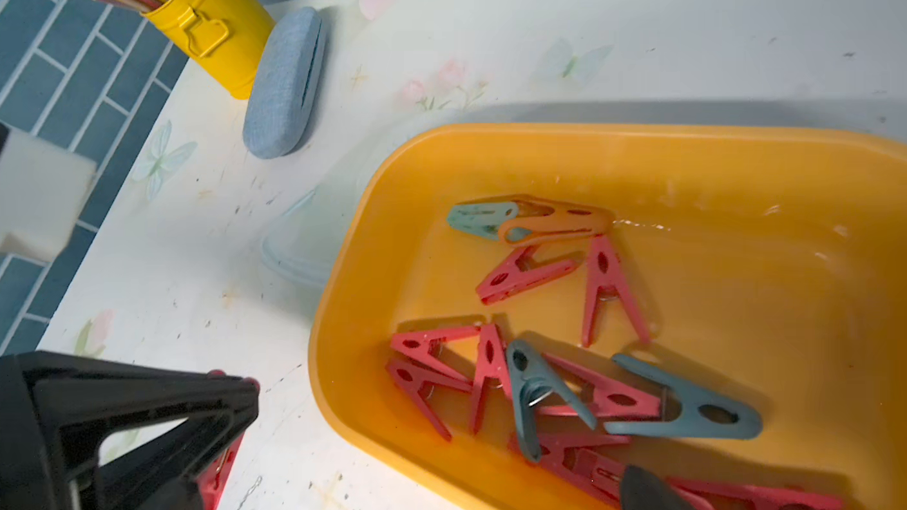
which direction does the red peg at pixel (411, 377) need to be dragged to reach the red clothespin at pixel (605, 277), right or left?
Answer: right
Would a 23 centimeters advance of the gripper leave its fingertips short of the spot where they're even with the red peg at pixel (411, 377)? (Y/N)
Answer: N
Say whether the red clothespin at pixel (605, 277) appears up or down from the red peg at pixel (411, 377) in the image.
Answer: up
